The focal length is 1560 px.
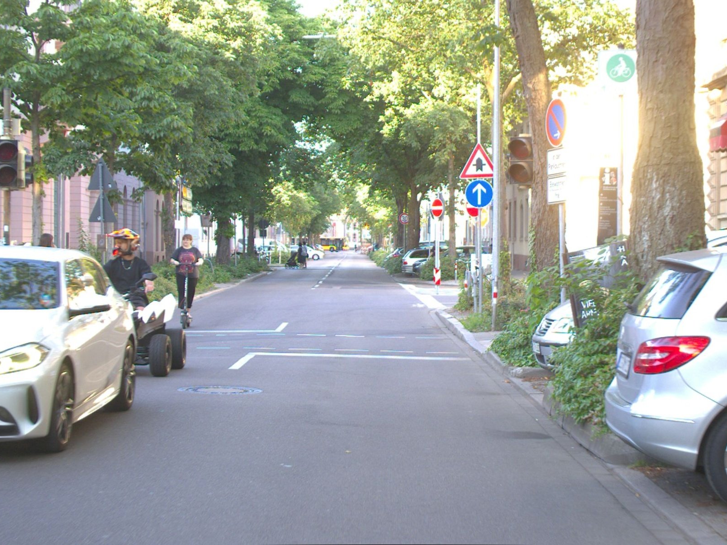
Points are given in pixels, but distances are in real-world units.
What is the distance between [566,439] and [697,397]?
13.2 ft

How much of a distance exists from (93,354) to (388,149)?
209 ft

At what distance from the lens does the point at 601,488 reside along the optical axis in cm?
999

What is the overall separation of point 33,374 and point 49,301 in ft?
5.10

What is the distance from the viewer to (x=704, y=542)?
27.5 feet

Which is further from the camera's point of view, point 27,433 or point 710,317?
point 27,433

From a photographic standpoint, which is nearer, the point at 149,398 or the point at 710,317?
the point at 710,317

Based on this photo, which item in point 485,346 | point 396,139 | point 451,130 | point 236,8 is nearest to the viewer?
point 485,346

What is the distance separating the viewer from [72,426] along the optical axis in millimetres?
10940

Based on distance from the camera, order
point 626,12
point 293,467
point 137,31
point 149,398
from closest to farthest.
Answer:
point 293,467 < point 149,398 < point 137,31 < point 626,12

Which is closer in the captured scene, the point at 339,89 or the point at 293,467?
the point at 293,467

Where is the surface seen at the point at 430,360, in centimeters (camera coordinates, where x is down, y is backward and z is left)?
(120, -2142, -93)

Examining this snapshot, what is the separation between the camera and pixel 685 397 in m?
8.76

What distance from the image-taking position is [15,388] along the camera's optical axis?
10.5 m

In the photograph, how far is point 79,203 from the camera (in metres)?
62.0

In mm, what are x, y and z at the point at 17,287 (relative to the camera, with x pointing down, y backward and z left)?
(132, -13888, 3074)

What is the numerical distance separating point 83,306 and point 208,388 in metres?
4.38

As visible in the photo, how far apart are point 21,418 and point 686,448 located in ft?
14.6

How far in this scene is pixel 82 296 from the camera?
12.0m

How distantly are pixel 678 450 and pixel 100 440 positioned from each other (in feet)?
15.9

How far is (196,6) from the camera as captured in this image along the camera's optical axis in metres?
50.2

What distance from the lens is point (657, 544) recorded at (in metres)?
8.21

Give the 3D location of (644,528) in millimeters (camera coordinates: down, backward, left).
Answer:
(1417, -8650, -1562)
